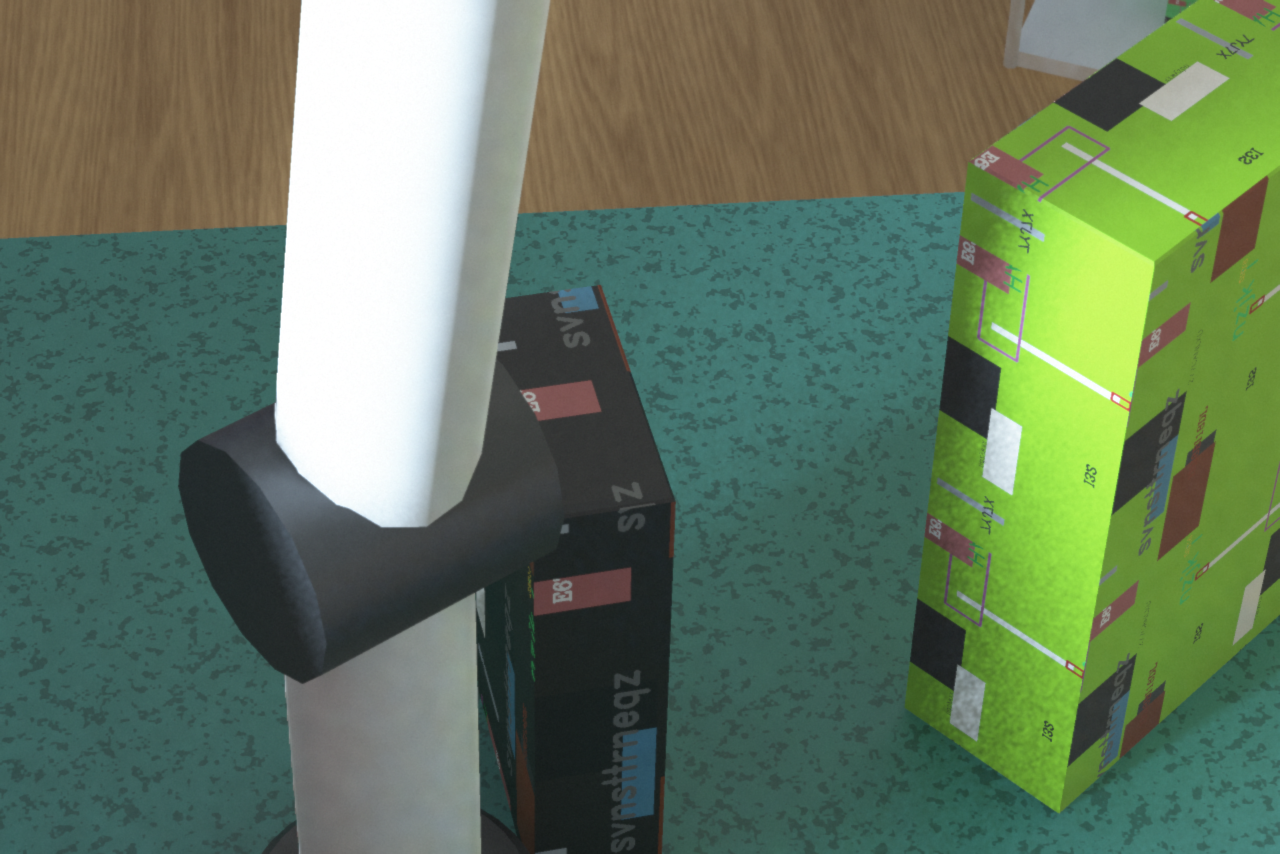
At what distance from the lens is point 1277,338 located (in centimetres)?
89.7

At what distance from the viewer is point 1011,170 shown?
83.4 centimetres

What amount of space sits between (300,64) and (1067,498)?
309 millimetres

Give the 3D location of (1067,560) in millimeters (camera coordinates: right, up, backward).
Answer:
(122, -38, -893)

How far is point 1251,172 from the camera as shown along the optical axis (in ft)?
2.740

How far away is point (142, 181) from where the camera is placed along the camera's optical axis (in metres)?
2.646

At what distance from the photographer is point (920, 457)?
1072 mm

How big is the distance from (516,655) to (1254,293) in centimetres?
23.0

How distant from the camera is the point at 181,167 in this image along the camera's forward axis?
2.661m

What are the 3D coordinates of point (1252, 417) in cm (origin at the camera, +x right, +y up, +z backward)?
(17.8, 0.3, -91.3)

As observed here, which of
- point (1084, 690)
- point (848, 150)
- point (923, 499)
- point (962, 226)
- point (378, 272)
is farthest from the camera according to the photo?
point (848, 150)

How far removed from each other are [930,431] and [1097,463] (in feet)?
0.725

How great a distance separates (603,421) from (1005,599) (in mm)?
150

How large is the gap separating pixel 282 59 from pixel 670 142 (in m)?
0.360

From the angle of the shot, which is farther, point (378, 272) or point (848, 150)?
point (848, 150)

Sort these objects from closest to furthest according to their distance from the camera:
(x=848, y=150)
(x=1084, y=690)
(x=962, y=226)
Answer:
(x=962, y=226)
(x=1084, y=690)
(x=848, y=150)

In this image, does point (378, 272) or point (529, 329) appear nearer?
point (378, 272)

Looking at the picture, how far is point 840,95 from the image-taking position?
2.752m

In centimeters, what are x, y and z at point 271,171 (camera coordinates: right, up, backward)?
(-31.3, 21.7, -265.9)

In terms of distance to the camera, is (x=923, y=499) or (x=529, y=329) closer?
(x=529, y=329)

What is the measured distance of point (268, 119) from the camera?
2711 millimetres

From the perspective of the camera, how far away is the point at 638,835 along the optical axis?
91.7cm

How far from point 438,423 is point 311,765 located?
141 millimetres
